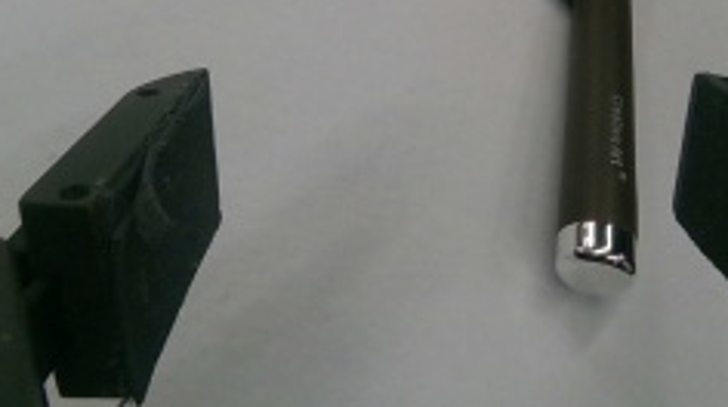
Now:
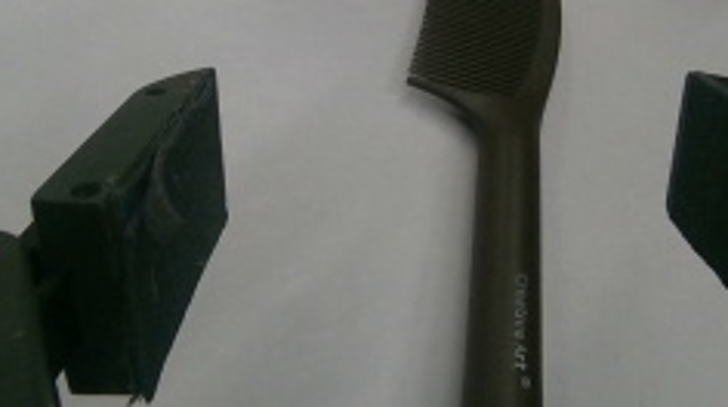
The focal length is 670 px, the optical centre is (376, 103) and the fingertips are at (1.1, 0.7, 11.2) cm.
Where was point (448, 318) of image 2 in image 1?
[543, 144]
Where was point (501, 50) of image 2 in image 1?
out of view
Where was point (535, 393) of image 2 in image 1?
[630, 185]
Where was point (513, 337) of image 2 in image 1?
[610, 141]
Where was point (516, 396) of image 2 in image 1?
[614, 185]
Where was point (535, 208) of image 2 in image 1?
[627, 53]
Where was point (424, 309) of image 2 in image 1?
[521, 134]
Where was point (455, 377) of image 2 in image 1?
[549, 191]
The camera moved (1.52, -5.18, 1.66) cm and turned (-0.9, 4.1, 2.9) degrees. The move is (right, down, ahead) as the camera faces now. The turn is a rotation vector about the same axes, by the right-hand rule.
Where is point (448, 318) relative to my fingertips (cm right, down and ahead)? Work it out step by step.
In image 1: (543, 144)
Lens distortion: small
Without the rotation = (543, 144) rotated by (0.9, -4.1, -2.9) degrees = (494, 126)
Disparity in y = 126 - 318 = -192 px
Pixels from centre = 126 - 103 = 23 px
Depth = (focal length * move down - pixels from centre * move ahead) / disparity = (670 * (-5.18) - 23 * 1.66) / (-192) = (-3470.6 - 38.18) / (-192) = -3508.78 / (-192) = 18.3 cm
Right of the camera = (x - centre x) * depth / focal length = (448 - 376) * 18.3 / 670 = 2.0 cm
Down from the camera = (y - centre y) * depth / focal length = (318 - 103) * 18.3 / 670 = 5.9 cm
From the fingertips = (right, down, depth) - fingertips = (2.0, 5.9, 18.3) - (1.1, 0.7, 11.2) = (0.9, 5.2, 7.1) cm
Is that point where the fingertips would close? no
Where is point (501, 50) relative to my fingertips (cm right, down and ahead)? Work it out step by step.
In image 1: out of view, so can't triangulate
Depth ~ 23.4 cm
Right of the camera = (x - centre x) * depth / focal length = (501 - 376) * 23.4 / 670 = 4.4 cm
Down from the camera = (y - centre y) * depth / focal length = (50 - 103) * 23.4 / 670 = -1.9 cm
From the fingertips = (right, down, depth) - fingertips = (4.4, -1.9, 23.4) - (1.1, 0.7, 11.2) = (3.3, -2.6, 12.2) cm
Is that point where the fingertips would close? no
